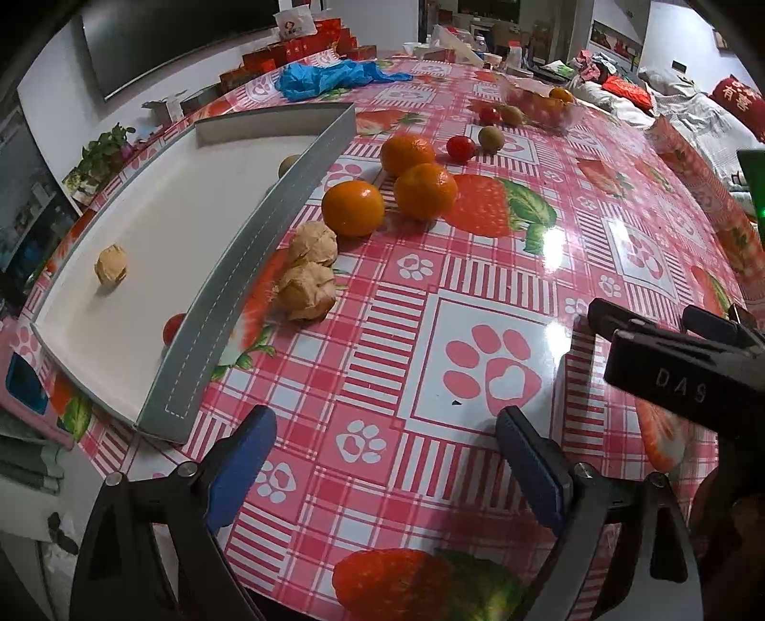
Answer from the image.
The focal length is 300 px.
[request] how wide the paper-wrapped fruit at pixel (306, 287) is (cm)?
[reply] About 2.6 centimetres.
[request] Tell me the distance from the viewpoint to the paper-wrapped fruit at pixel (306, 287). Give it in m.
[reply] Roughly 0.123 metres from the viewpoint.
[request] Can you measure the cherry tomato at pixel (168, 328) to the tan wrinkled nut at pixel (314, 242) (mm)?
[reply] Close to 85 millimetres.
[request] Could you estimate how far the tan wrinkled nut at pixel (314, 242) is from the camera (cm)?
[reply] The camera is 13.7 centimetres from the tan wrinkled nut at pixel (314, 242).
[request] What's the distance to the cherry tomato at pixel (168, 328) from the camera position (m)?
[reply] 0.115 metres or so.
